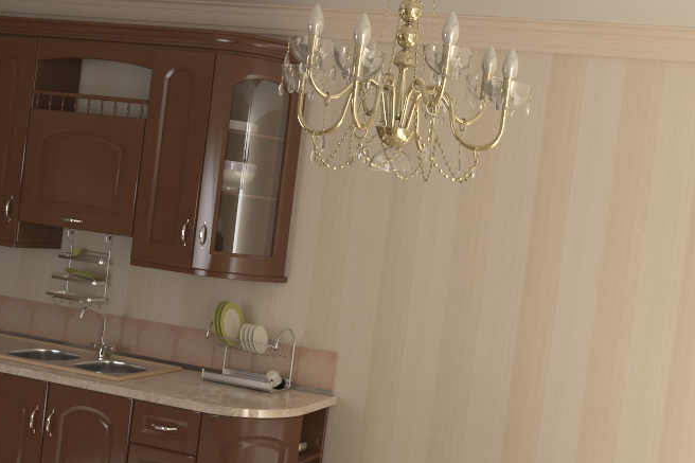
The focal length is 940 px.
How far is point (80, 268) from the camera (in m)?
4.330
